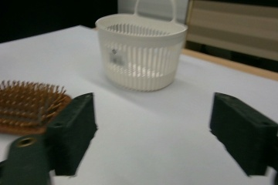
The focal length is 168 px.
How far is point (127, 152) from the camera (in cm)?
19.6
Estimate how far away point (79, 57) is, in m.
0.41
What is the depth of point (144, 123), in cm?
23.6
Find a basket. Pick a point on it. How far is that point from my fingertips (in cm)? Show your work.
Where the fingertips would meet: at (151, 102), depth: about 11.2 cm
Basket: at (141, 50), depth: about 24.7 cm
Ahead = object depth - fingertip depth = 24.7 - 11.2 = 13.5 cm
Right of the fingertips: about -0.4 cm
Down from the fingertips: about -6.8 cm
Distance = sqrt(ahead^2 + right^2 + down^2) = sqrt(13.5^2 + (-0.4)^2 + (-6.8)^2) = 15.1 cm
